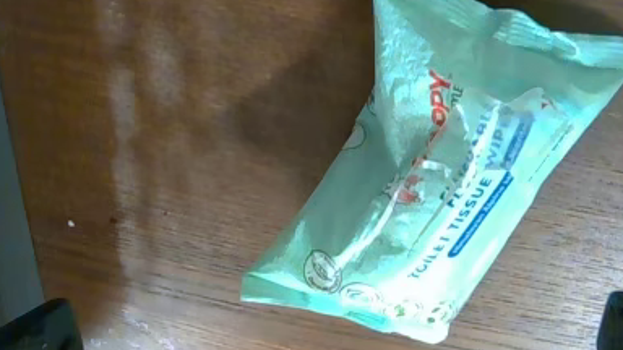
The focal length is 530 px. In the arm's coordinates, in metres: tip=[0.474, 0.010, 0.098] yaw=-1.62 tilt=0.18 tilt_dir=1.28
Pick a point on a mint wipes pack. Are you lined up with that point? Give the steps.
Mint wipes pack: at (495, 86)
Going straight down, the gripper lands at: (382, 153)
Gap right in the picture ≈ 0.031 m
Gap up in the picture ≈ 0.024 m
Picture right, in the arm's axes = (cos(yaw), sin(yaw)) = (cos(-1.62), sin(-1.62)) = (-0.049, -0.999)
Picture up, in the arm's axes = (-sin(yaw), cos(yaw)) = (0.999, -0.049)
Move = gap right × picture right + gap up × picture up = 0.031 × (-0.049, -0.999) + 0.024 × (0.999, -0.049) = (0.022, -0.032) m
Target = tip + move = (0.474, 0.010) + (0.022, -0.032) = (0.496, -0.022) m
Distance to move = √(0.022² + (-0.032)²) = 0.039 m
Lined up (within 0.02 m)? 0.039 ≥ 0.02, so no
